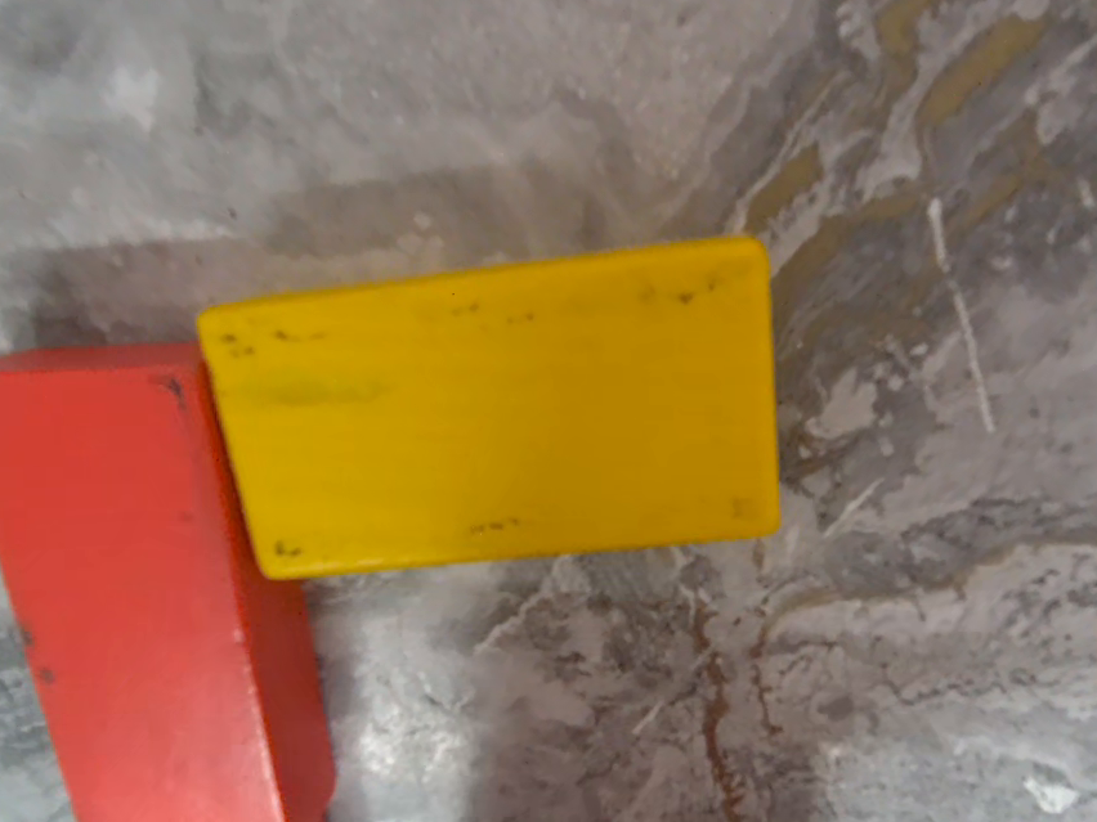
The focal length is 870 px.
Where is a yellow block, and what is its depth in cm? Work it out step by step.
Location: (498, 413)
Endpoints: (225, 437), (773, 384)
Size in pixels = sqrt((773 - 225)^2 + (437 - 384)^2) = 551 px
Real size ≈ 5.9 cm
Distance = focal length * real size / size in pixels = 870 * 5.9 / 551 = 9.3 cm
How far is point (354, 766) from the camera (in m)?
0.124
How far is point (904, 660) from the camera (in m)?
0.114
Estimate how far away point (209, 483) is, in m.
0.095
